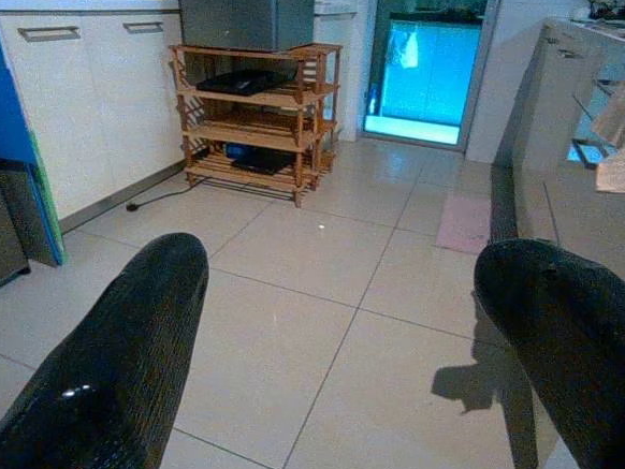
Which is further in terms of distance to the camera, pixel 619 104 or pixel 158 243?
pixel 619 104

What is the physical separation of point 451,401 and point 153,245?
1028 mm

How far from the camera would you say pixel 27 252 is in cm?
138.2

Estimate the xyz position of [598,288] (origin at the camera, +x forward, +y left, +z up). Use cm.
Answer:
(7.4, -4.8, -0.9)

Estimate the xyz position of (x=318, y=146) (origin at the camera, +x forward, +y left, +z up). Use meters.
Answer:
(1.788, -0.024, 0.357)

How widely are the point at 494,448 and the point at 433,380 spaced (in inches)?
7.35

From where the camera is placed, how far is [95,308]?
73 mm

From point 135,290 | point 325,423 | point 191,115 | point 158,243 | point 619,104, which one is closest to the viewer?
point 135,290

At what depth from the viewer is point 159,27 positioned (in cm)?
161.5

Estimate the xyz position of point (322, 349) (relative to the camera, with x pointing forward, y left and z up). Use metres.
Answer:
(1.113, -0.026, -0.288)

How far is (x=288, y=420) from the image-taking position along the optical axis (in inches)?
37.16

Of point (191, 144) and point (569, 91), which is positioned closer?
point (569, 91)

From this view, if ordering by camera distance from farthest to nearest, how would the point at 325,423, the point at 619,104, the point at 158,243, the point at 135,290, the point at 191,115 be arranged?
the point at 191,115, the point at 325,423, the point at 619,104, the point at 158,243, the point at 135,290

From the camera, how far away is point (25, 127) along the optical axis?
113.8cm

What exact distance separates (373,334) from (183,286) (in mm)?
1117

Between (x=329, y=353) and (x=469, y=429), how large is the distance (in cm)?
35.6

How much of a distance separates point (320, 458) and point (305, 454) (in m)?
0.03

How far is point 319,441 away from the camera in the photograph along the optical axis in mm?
906

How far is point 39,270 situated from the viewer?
4.443ft

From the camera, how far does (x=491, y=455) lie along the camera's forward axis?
35.01 inches

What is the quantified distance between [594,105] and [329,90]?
1041 millimetres

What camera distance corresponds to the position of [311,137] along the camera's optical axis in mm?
1707
